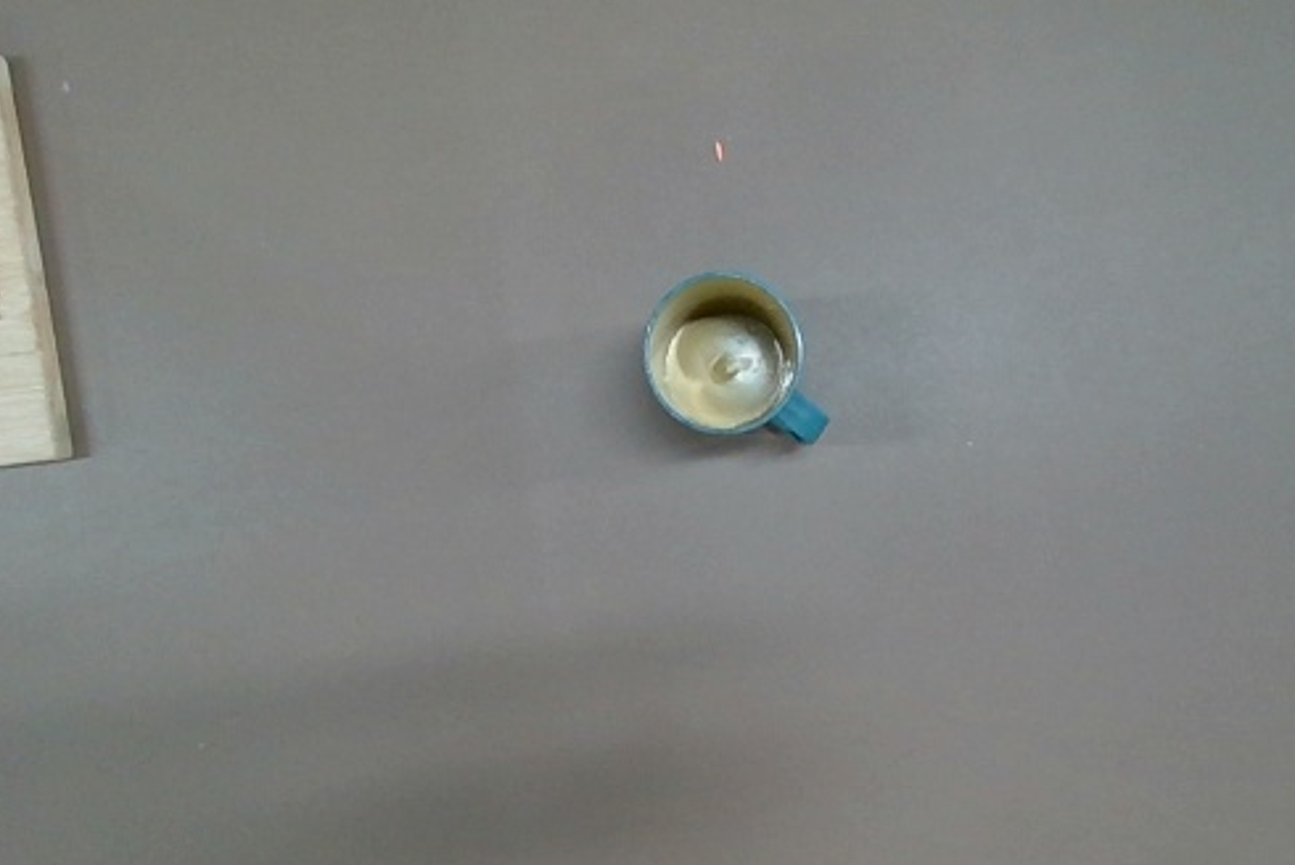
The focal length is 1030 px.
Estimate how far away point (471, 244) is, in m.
0.619
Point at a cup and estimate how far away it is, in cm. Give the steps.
Position in the image: (722, 339)
Endpoints: (736, 273), (736, 432)
Span in pixels = 432 - 273 = 159 px
Actual span ≈ 9.2 cm
Distance = focal length · actual span / span in pixels = 1030 · 9.2 / 159 = 59.6 cm
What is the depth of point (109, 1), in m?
0.608
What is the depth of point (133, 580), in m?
0.639
